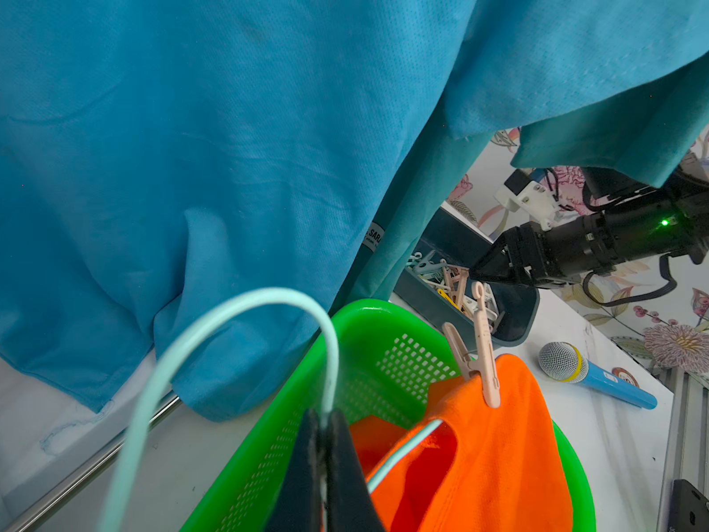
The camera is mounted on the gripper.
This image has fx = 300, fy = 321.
<question>Range to pixel [417, 325]?</question>
<answer>~32.0 centimetres</answer>
<question>What's the distance between pixel [342, 501] and pixel [417, 325]?</question>
<answer>~26.6 centimetres</answer>
<question>Is pixel [127, 275] nearer to the point the photo was taken from than pixel [321, 43]? Yes or no?</question>
<answer>no</answer>
<question>What depth does the camera see pixel [342, 501] at?</question>
<answer>~6.3 centimetres</answer>
<question>How far does pixel [343, 197] lie from the point of view of this shot?</question>
<answer>~19.9 centimetres</answer>
<question>If you stretched a string from pixel [654, 416] straight to pixel [127, 275], how long would it be?</question>
<answer>~71.2 centimetres</answer>
<question>What's the z-distance of pixel [654, 416] from the camera?</question>
<answer>~49.1 centimetres</answer>
<question>Pixel [321, 43] from pixel [343, 197], distance?</question>
<answer>~8.2 centimetres</answer>
